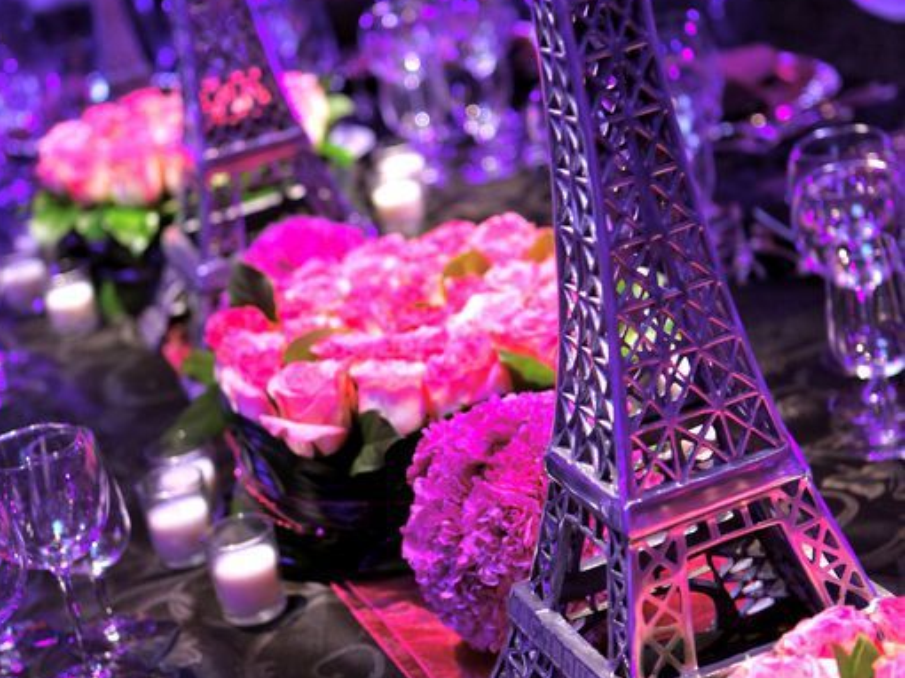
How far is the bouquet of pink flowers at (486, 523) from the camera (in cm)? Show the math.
Edges: (507, 395), (480, 652)
Actual span ≈ 28.7 cm
Apparent span = √((507 - 480)² + (652 - 395)²) = 258 px
Focal length ≈ 1790 px
Depth = focal length × actual span / apparent span = 1790 × 28.7 / 258 = 199.1 cm
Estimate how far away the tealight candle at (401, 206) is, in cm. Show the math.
Edges: (403, 177), (402, 236)
Actual span ≈ 10.9 cm
Apparent span = √((403 - 402)² + (236 - 177)²) = 59 px
Depth = focal length × actual span / apparent span = 1790 × 10.9 / 59 = 330.7 cm
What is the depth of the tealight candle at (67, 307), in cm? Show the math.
Edges: (72, 271), (72, 337)
Actual span ≈ 12.4 cm
Apparent span = 337 - 271 = 66 px
Depth = focal length × actual span / apparent span = 1790 × 12.4 / 66 = 336.3 cm
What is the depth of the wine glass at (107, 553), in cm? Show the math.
Edges: (108, 479), (174, 647)
Actual span ≈ 22.9 cm
Apparent span = √((174 - 108)² + (647 - 479)²) = 180 px
Depth = focal length × actual span / apparent span = 1790 × 22.9 / 180 = 227.7 cm
